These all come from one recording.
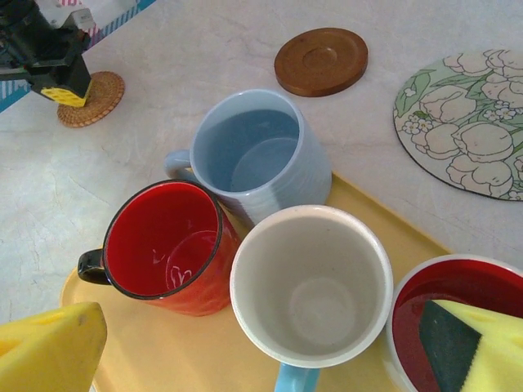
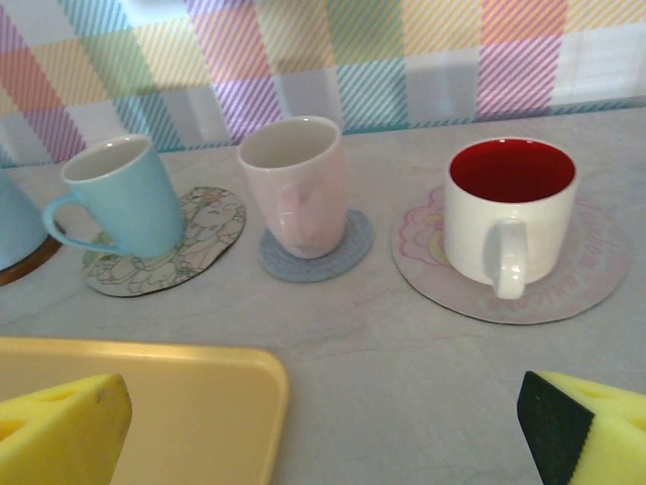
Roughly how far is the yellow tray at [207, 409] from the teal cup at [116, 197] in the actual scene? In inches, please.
7.8
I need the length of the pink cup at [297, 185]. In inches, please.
4.6
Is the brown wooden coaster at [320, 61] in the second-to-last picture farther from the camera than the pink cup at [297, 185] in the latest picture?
yep
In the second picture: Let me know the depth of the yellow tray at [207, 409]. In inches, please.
10.4
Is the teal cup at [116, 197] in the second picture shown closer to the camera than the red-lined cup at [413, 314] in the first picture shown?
nope
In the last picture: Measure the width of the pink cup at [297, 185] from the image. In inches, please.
2.9
